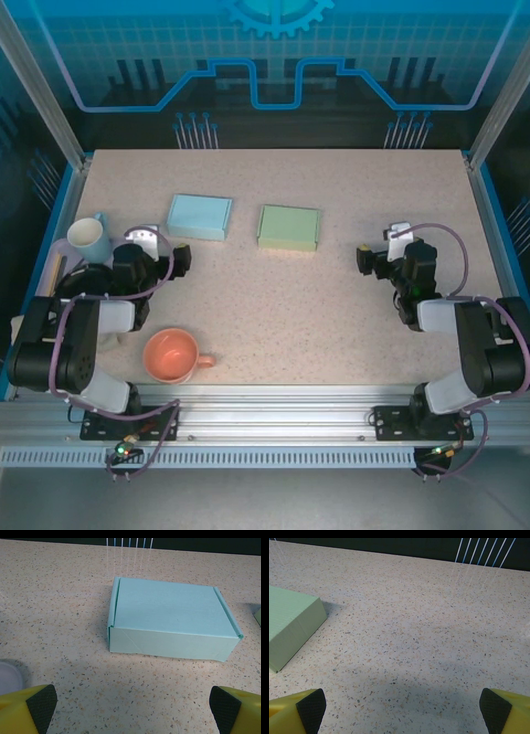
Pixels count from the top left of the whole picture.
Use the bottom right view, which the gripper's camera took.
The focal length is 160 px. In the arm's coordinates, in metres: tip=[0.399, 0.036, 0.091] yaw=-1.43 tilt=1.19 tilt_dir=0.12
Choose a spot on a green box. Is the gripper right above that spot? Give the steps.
Green box: pixel (291, 626)
Spot straight below the gripper: (397, 730)
Offset right in the picture ≈ -0.133 m
Offset up in the picture ≈ 0.104 m
Picture right, in the arm's axes = (cos(yaw), sin(yaw)) = (cos(-1.43), sin(-1.43)) = (0.140, -0.990)
Picture up, in the arm's axes = (-sin(yaw), cos(yaw)) = (0.990, 0.140)
Move = offset right × picture right + offset up × picture up = -0.133 × (0.140, -0.990) + 0.104 × (0.990, 0.140) = (0.084, 0.146) m
Target = tip + move = (0.399, 0.036) + (0.084, 0.146) = (0.483, 0.182) m
Distance to move = √(0.084² + 0.146²) = 0.168 m
Lined up (within 0.02 m)? 0.168 ≥ 0.02, so no
